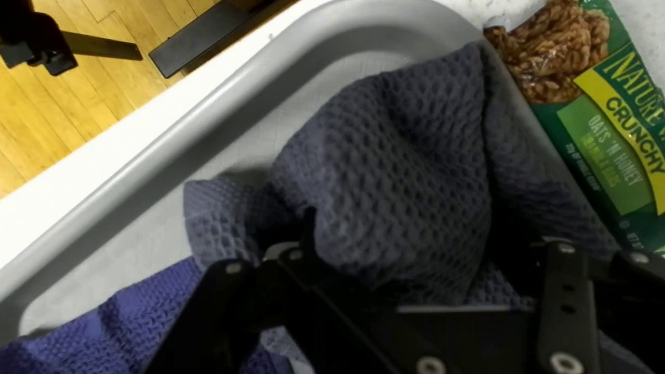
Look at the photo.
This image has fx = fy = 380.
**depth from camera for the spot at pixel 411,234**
Roughly 11.0 centimeters.

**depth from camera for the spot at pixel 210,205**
Roughly 14.2 centimeters.

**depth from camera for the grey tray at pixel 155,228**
Roughly 18.6 centimeters.

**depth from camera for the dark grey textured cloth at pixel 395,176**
Roughly 11.4 centimeters.

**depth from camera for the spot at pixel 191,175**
Roughly 17.7 centimeters.

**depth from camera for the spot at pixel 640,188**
Roughly 14.9 centimeters.

